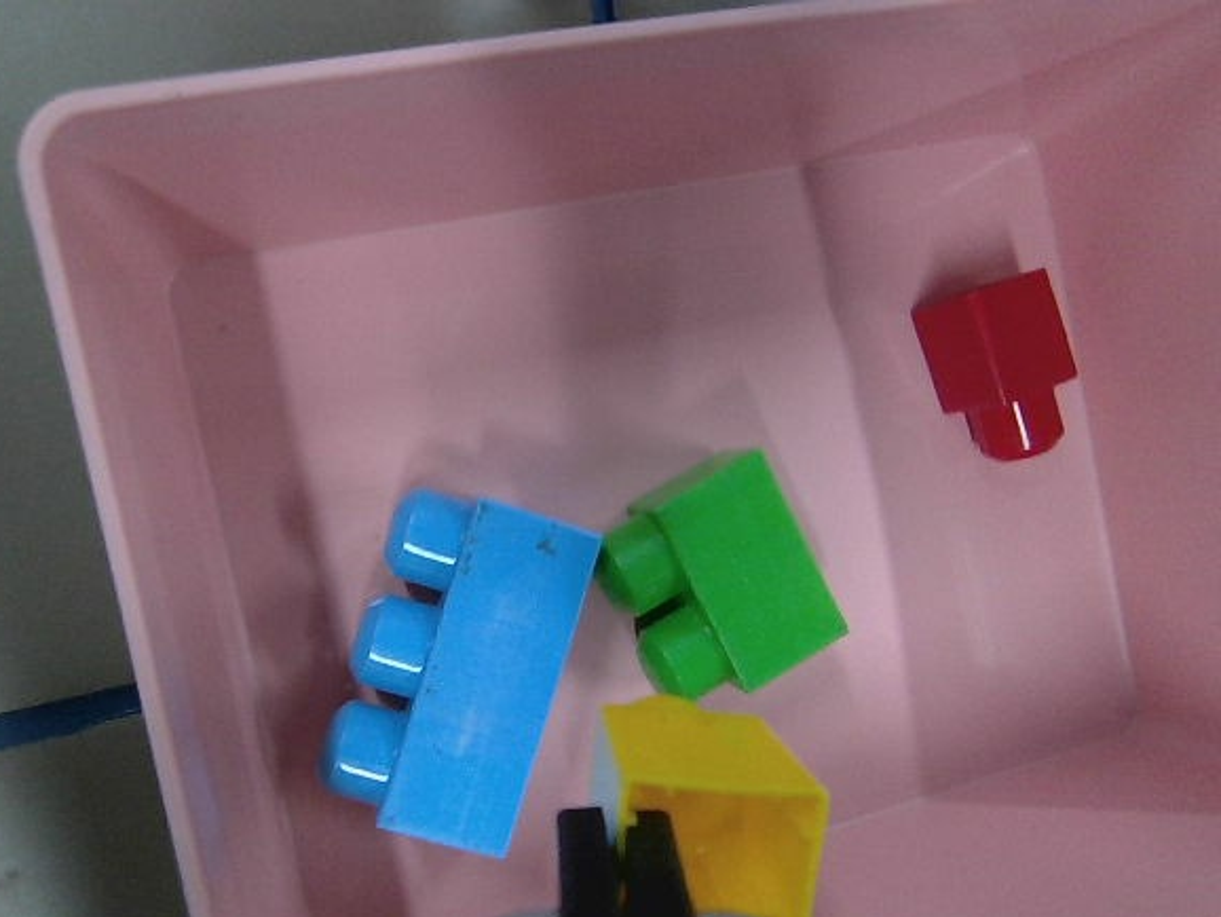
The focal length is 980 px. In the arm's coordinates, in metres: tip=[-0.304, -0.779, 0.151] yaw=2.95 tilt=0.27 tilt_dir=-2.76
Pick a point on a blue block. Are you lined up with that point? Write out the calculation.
Blue block: at (476, 660)
Where the gripper would land: (505, 730)
Error right in the image ≈ -0.008 m
Error up in the image ≈ 0.020 m
Image right, in the arm's axes = (cos(yaw), sin(yaw)) = (cos(2.95), sin(2.95)) = (-0.982, 0.190)
Image up, in the arm's axes = (-sin(yaw), cos(yaw)) = (-0.190, -0.982)
Move = error right * image right + error up * image up = -0.008 * (-0.982, 0.190) + 0.020 * (-0.190, -0.982) = (0.004, -0.021) m
Target = tip + move = (-0.304, -0.779) + (0.004, -0.021) = (-0.300, -0.800) m
Length of the move = sqrt(0.004^2 + (-0.021)^2) = 0.021 m
Lined up (within 0.02 m)? 0.021 >= 0.02, so no
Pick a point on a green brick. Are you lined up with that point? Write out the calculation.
Green brick: at (710, 565)
Where the gripper would land: (505, 730)
Error right in the image ≈ 0.060 m
Error up in the image ≈ 0.045 m
Image right, in the arm's axes = (cos(yaw), sin(yaw)) = (cos(2.95), sin(2.95)) = (-0.982, 0.190)
Image up, in the arm's axes = (-sin(yaw), cos(yaw)) = (-0.190, -0.982)
Move = error right * image right + error up * image up = 0.060 * (-0.982, 0.190) + 0.045 * (-0.190, -0.982) = (-0.067, -0.033) m
Target = tip + move = (-0.304, -0.779) + (-0.067, -0.033) = (-0.371, -0.812) m
Length of the move = sqrt((-0.067)^2 + (-0.033)^2) = 0.075 m
Lined up (within 0.02 m)? 0.075 >= 0.02, so no
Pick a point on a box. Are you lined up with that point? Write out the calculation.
Box: at (533, 273)
Where the gripper would land: (505, 730)
Error right in the image ≈ 0.016 m
Error up in the image ≈ 0.139 m
Image right, in the arm's axes = (cos(yaw), sin(yaw)) = (cos(2.95), sin(2.95)) = (-0.982, 0.190)
Image up, in the arm's axes = (-sin(yaw), cos(yaw)) = (-0.190, -0.982)
Move = error right * image right + error up * image up = 0.016 * (-0.982, 0.190) + 0.139 * (-0.190, -0.982) = (-0.042, -0.133) m
Target = tip + move = (-0.304, -0.779) + (-0.042, -0.133) = (-0.346, -0.912) m
Length of the move = sqrt((-0.042)^2 + (-0.133)^2) = 0.139 m
Lined up (within 0.02 m)? 0.139 >= 0.02, so no
